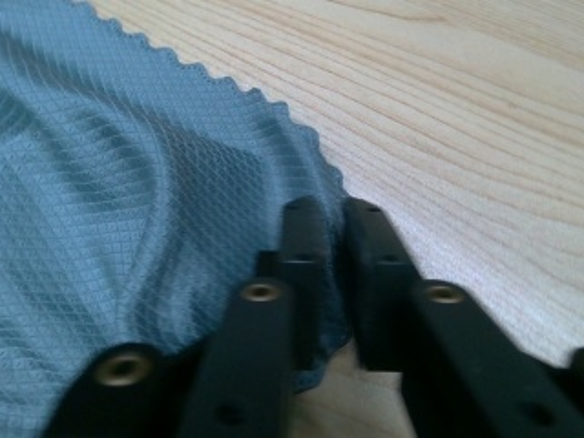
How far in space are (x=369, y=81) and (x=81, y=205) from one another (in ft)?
0.322

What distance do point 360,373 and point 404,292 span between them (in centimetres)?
3.6

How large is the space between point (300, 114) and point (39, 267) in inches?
3.39

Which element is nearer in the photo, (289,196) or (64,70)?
(289,196)

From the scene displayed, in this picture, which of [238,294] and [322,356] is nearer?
[238,294]

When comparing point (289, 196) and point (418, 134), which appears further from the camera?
point (418, 134)

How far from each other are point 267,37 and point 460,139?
77 millimetres

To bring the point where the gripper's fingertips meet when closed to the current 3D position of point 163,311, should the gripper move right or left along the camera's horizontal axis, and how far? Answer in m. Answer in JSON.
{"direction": "left", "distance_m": 0.040}

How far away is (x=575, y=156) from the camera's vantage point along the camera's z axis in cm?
12.4

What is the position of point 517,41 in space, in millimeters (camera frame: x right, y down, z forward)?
(82, -65, 142)

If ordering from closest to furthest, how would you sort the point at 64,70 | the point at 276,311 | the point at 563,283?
the point at 276,311, the point at 563,283, the point at 64,70

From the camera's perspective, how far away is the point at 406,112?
0.131m

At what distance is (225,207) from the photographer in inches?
3.97

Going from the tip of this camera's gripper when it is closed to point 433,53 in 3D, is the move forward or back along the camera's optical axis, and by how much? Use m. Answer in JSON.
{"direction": "forward", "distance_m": 0.028}

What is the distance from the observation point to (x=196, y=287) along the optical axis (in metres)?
0.094

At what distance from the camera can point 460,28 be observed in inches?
5.71

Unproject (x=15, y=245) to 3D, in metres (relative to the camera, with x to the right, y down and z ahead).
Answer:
(-0.067, 0.006, 0.097)

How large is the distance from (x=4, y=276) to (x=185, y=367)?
0.061m

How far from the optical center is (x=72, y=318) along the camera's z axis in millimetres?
90

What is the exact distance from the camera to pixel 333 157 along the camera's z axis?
4.74 inches

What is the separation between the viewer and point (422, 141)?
0.417 feet

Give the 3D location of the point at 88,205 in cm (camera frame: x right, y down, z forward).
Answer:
(-5.1, -0.3, 10.0)

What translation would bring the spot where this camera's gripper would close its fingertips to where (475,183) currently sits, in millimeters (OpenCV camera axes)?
(46, -17, 9)

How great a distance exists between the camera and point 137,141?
0.105 metres

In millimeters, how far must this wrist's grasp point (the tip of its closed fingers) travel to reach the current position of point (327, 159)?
24

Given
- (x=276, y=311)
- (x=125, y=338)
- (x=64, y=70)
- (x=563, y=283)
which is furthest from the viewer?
(x=64, y=70)

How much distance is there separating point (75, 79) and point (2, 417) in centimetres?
9.7
